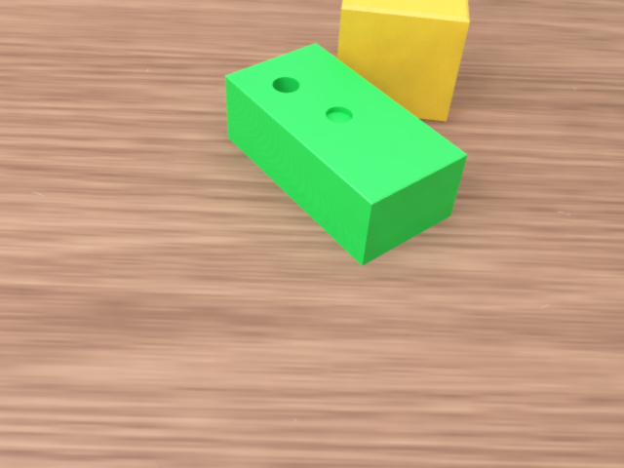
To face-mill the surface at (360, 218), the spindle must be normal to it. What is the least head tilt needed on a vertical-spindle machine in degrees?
90 deg
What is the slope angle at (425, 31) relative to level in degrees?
90 deg
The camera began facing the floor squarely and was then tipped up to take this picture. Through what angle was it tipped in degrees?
44 deg
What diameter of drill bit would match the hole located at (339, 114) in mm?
11 mm
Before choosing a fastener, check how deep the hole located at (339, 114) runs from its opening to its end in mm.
3 mm
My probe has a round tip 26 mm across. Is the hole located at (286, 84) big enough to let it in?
no
